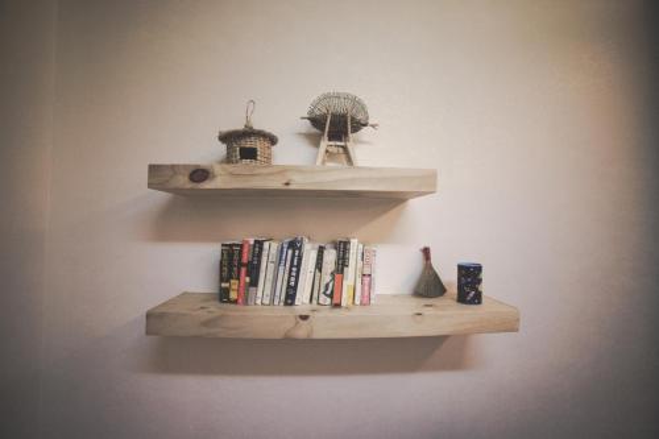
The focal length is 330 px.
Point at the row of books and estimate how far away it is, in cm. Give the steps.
Position in the image: (297, 272)
Endpoints: (220, 272), (374, 273)
Size in the image = sqrt((374 - 220)^2 + (273 - 272)^2) = 154 px
True size: about 45.0 cm
Depth = focal length * true size / size in the image = 330 * 45.0 / 154 = 96.4 cm
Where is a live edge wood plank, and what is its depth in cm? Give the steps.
Position in the image: (328, 319)
Endpoints: (146, 319), (518, 317)
Size in the image = sqrt((518 - 146)^2 + (319 - 317)^2) = 372 px
True size: about 100.2 cm
Depth = focal length * true size / size in the image = 330 * 100.2 / 372 = 88.9 cm
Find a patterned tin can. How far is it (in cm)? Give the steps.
Position in the image: (469, 284)
Endpoints: (468, 263), (471, 303)
Size in the image = sqrt((471 - 468)^2 + (303 - 263)^2) = 40 px
True size: about 12.4 cm
Depth = focal length * true size / size in the image = 330 * 12.4 / 40 = 102.3 cm
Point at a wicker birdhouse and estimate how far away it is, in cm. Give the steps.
Position in the image: (248, 143)
Endpoints: (237, 129), (265, 164)
Size in the image = sqrt((265 - 237)^2 + (164 - 129)^2) = 45 px
True size: about 12.3 cm
Depth = focal length * true size / size in the image = 330 * 12.3 / 45 = 90.2 cm
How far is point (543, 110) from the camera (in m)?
1.17
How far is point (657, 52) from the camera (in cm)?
121.1
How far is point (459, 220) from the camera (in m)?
1.14
